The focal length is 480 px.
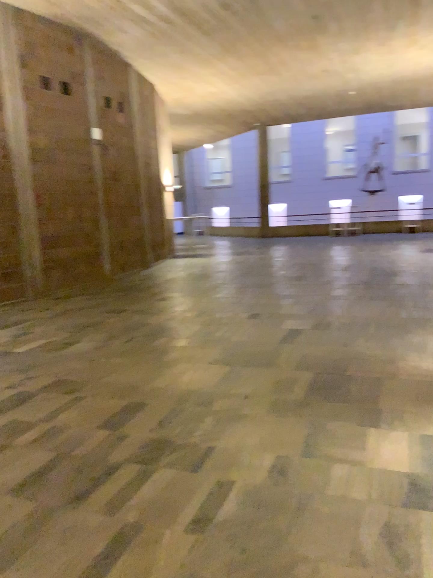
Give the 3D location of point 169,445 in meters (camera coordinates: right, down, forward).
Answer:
(-0.28, 0.97, 2.87)

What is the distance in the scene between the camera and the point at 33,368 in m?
4.38

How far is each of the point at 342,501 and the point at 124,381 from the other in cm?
218

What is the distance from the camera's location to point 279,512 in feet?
7.19

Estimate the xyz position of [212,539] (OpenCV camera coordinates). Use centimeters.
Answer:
(-2, 109, 204)

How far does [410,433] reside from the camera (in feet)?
9.34

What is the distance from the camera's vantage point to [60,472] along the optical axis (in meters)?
2.65

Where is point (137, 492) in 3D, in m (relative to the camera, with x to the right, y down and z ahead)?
(-0.39, 1.05, 2.41)

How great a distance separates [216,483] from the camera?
8.02ft

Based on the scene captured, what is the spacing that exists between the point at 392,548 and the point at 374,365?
7.18ft

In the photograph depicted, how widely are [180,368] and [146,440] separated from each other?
128 centimetres

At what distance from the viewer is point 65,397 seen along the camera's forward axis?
12.1ft

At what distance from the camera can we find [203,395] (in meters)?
3.58

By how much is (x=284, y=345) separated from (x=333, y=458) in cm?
209

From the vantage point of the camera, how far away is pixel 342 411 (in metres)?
3.19

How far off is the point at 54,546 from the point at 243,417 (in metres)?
1.45

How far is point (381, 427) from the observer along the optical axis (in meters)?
2.94
